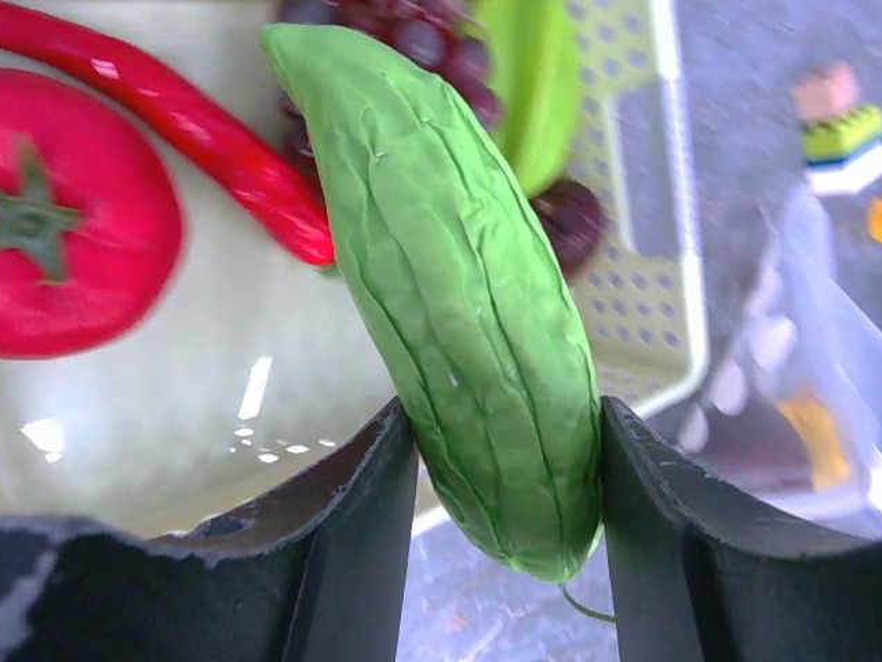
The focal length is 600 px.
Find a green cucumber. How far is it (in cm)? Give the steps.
Pixel: (456, 277)
Edges: (366, 327), (551, 246)
Apparent size = √((551 - 366)² + (327 - 246)²) = 202 px
Actual size ≈ 4.0 cm
Distance from the camera = focal length · actual size / apparent size = 600 · 4.0 / 202 = 11.9 cm
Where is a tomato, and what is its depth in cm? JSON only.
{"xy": [35, 208], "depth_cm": 15.3}
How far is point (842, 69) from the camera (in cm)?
43.5
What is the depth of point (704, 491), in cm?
8.6
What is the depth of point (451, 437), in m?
0.121
